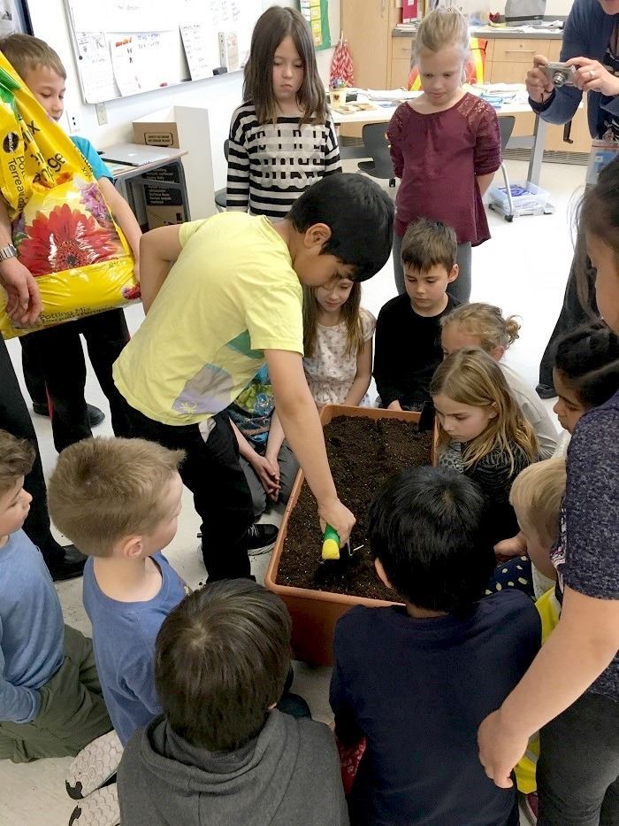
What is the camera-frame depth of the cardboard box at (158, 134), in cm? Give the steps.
Edges: (133, 134), (178, 135)
Physical span parallel to the image plane ≈ 30.2 cm
Span in the image = √((178 - 133)² + (135 - 134)²) = 45 px
Focal length ≈ 610 px
Distance = focal length × physical span / span in the image = 610 × 30.2 / 45 = 409.4 cm
